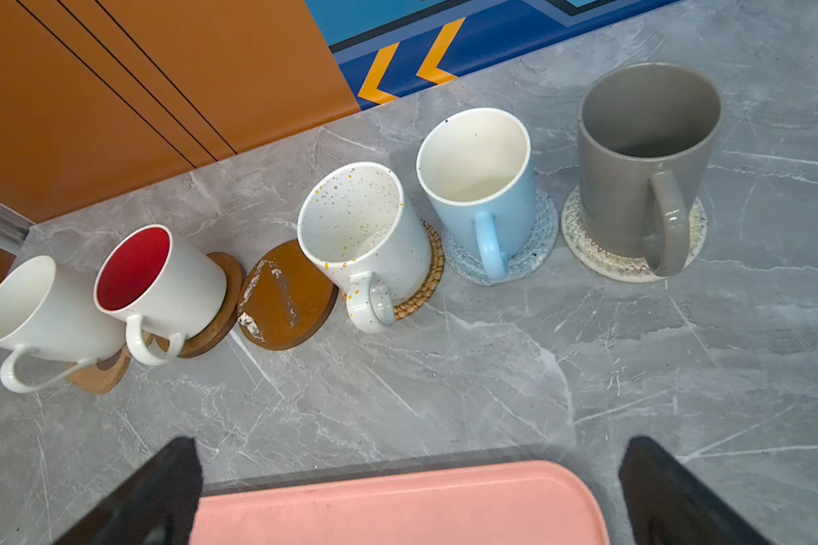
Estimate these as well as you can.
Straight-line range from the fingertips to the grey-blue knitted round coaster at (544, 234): 11.6 inches.
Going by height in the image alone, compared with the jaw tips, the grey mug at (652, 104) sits higher.
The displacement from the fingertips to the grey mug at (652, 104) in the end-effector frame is 6.5 inches right, 0.9 inches up and 8.9 inches forward.
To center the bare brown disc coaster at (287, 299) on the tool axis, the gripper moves 4.8 inches left and 6.5 inches down.
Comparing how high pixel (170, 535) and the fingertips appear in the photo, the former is lower.
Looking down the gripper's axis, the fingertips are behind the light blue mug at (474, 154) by 10.5 inches.
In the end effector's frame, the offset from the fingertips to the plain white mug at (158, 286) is 8.7 inches left, 5.0 inches down and 9.6 inches forward.
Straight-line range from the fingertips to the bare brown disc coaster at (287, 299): 13.5 inches.
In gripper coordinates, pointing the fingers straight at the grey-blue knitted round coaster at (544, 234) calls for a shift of 4.6 inches right and 3.5 inches down.
